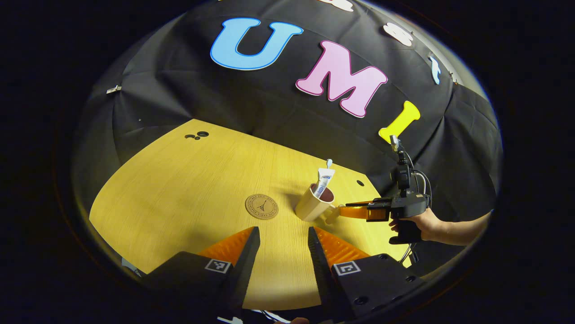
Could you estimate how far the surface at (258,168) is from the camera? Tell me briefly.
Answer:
Maybe 0.510 meters.
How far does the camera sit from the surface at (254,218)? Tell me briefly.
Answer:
It's 0.332 meters away.
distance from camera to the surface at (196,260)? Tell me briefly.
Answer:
I'd estimate 0.064 meters.
